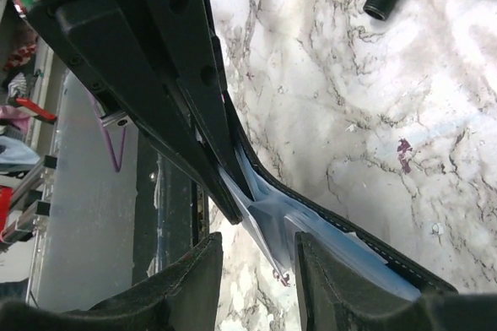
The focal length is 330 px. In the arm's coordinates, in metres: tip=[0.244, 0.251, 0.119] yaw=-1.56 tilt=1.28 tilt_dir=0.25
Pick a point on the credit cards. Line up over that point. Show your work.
Credit cards: at (272, 214)
Going straight down, the gripper lands at: (290, 247)
Gap right in the image ≈ 0.000 m
Gap up in the image ≈ 0.014 m
Image right, in the arm's axes = (cos(yaw), sin(yaw)) = (cos(-1.56), sin(-1.56)) = (0.011, -1.000)
Image up, in the arm's axes = (-sin(yaw), cos(yaw)) = (1.000, 0.011)
Move = gap right × image right + gap up × image up = 0.000 × (0.011, -1.000) + 0.014 × (1.000, 0.011) = (0.014, 0.000) m
Target = tip + move = (0.244, 0.251) + (0.014, 0.000) = (0.258, 0.251) m
Distance to move = √(0.014² + 0.000²) = 0.014 m
Lined up before moving (within 0.02 m)? 0.014 < 0.02, so yes
